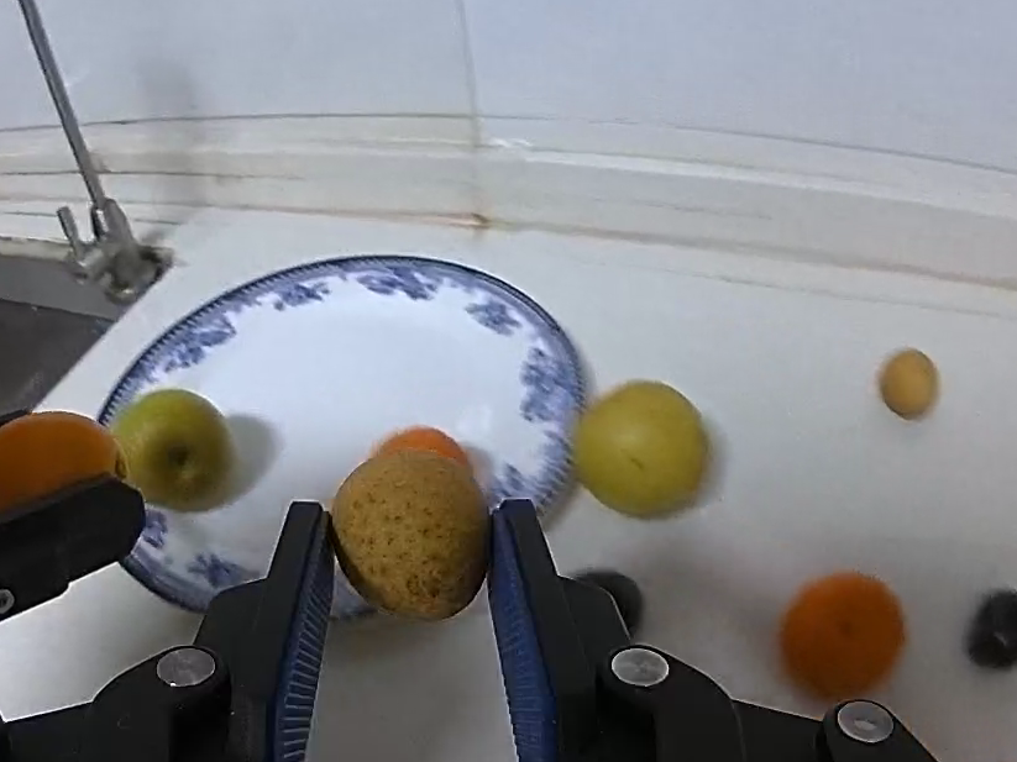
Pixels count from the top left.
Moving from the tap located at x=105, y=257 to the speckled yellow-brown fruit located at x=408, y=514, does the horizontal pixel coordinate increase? Yes.
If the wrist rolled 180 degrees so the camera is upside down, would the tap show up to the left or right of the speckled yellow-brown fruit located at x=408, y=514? Right.
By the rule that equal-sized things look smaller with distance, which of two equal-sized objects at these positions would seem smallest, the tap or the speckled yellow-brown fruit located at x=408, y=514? The tap.
